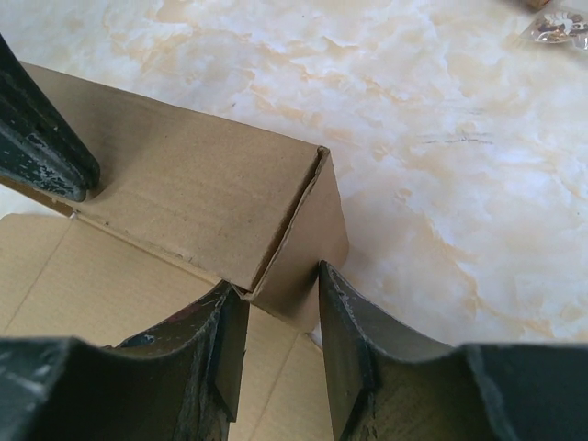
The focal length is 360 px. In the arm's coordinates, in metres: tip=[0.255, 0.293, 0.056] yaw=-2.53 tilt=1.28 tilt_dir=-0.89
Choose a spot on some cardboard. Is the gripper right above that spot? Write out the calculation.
Cardboard: pixel (233, 201)
Spot straight below the gripper: (284, 272)
Error right in the image ≈ -0.005 m
Error up in the image ≈ 0.010 m
Image right, in the arm's axes = (cos(yaw), sin(yaw)) = (cos(-2.53), sin(-2.53)) = (-0.819, -0.574)
Image up, in the arm's axes = (-sin(yaw), cos(yaw)) = (0.574, -0.819)
Move = error right × image right + error up × image up = -0.005 × (-0.819, -0.574) + 0.010 × (0.574, -0.819) = (0.010, -0.005) m
Target = tip + move = (0.255, 0.293) + (0.010, -0.005) = (0.265, 0.288) m
Length of the move = √(0.010² + (-0.005)²) = 0.011 m
Lined up (within 0.02 m)? 0.011 < 0.02, so yes
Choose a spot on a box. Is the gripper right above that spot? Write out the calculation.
Box: pixel (207, 199)
Spot straight below the gripper: (284, 272)
Error right in the image ≈ -0.015 m
Error up in the image ≈ 0.012 m
Image right, in the arm's axes = (cos(yaw), sin(yaw)) = (cos(-2.53), sin(-2.53)) = (-0.819, -0.574)
Image up, in the arm's axes = (-sin(yaw), cos(yaw)) = (0.574, -0.819)
Move = error right × image right + error up × image up = -0.015 × (-0.819, -0.574) + 0.012 × (0.574, -0.819) = (0.019, -0.001) m
Target = tip + move = (0.255, 0.293) + (0.019, -0.001) = (0.274, 0.292) m
Length of the move = √(0.019² + (-0.001)²) = 0.019 m
Lined up (within 0.02 m)? 0.019 < 0.02, so yes
